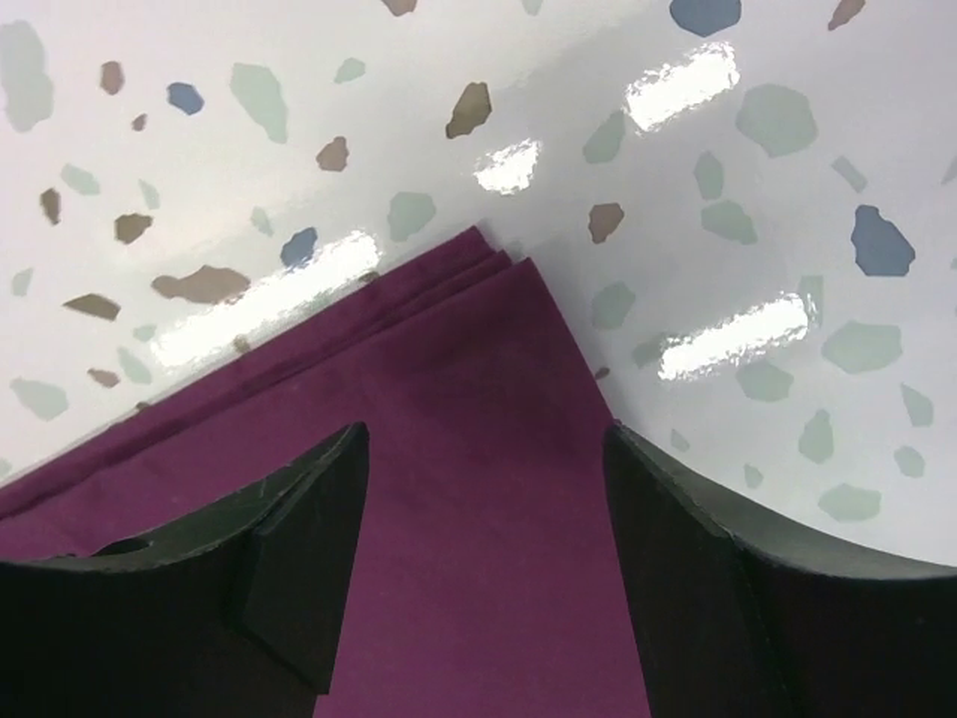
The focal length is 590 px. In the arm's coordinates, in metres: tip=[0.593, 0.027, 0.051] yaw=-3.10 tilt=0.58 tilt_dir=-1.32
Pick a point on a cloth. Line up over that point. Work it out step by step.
Cloth: at (486, 612)
Spot straight below the gripper: (498, 399)
Gap right in the picture ~ -0.005 m
Gap up in the picture ~ -0.082 m
Picture right, in the arm's axes = (cos(yaw), sin(yaw)) = (cos(-3.10), sin(-3.10)) = (-0.999, -0.042)
Picture up, in the arm's axes = (-sin(yaw), cos(yaw)) = (0.042, -0.999)
Move = gap right * picture right + gap up * picture up = -0.005 * (-0.999, -0.042) + (-0.082) * (0.042, -0.999) = (0.002, 0.082) m
Target = tip + move = (0.593, 0.027) + (0.002, 0.082) = (0.595, 0.109) m
Distance to move = sqrt(0.002**2 + 0.082**2) = 0.082 m
Lined up already (within 0.02 m)? 0.082 >= 0.02, so no
